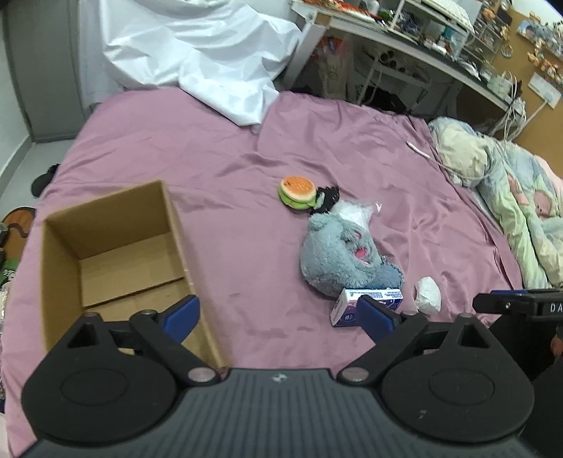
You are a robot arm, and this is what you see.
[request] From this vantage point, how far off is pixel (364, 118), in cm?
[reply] Roughly 58.8 centimeters.
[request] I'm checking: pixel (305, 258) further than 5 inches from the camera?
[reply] yes
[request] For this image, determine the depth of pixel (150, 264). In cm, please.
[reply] Somewhere near 29.4 centimeters.
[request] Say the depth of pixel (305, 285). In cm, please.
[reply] Pixel (305, 285) sits about 31.6 centimeters away.
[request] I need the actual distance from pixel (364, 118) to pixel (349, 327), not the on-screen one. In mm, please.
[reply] ~518 millimeters
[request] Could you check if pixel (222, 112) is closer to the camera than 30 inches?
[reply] yes
